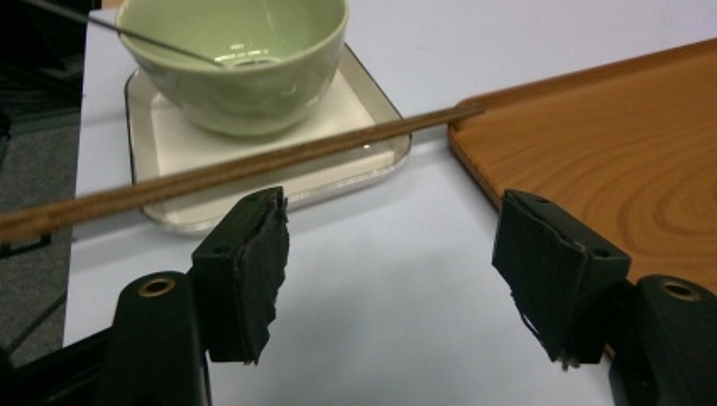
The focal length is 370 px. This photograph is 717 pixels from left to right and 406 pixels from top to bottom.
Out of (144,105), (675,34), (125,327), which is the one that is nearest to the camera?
(125,327)

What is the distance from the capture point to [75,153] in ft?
3.268

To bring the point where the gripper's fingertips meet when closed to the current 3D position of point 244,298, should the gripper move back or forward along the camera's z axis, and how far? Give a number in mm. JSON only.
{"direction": "back", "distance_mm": 41}

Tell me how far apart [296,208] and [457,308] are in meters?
0.094

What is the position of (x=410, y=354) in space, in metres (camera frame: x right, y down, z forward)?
(0.022, 0.063, 0.152)

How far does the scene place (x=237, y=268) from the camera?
7.0 cm

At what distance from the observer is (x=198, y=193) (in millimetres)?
197

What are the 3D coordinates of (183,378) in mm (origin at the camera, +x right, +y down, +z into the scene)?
(-23, 24, 49)

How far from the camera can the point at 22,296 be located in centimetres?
76.6

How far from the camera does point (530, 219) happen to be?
8.3 cm

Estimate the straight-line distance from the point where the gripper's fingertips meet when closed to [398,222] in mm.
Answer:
82

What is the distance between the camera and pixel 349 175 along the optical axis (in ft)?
0.694

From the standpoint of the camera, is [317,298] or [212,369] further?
[317,298]

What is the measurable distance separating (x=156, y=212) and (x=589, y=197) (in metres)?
0.231

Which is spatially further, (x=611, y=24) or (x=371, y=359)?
(x=611, y=24)

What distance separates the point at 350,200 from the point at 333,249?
0.106 feet

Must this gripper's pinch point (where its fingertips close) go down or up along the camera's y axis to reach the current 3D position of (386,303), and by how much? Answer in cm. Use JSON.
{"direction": "down", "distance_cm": 3.9}

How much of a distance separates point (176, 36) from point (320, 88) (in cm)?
10.1

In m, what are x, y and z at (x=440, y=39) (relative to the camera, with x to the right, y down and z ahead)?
(0.070, -0.137, 0.307)

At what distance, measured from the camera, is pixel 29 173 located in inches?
37.30

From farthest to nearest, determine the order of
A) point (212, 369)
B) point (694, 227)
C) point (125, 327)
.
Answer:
point (694, 227) → point (212, 369) → point (125, 327)

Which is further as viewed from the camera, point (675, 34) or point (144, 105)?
point (675, 34)

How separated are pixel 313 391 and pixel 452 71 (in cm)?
23.9

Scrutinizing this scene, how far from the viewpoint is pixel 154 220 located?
169 millimetres

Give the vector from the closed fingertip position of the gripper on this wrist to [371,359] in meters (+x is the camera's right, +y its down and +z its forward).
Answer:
(-0.005, 0.058, 0.038)

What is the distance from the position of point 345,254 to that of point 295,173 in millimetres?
59

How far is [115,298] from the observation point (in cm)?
16.1
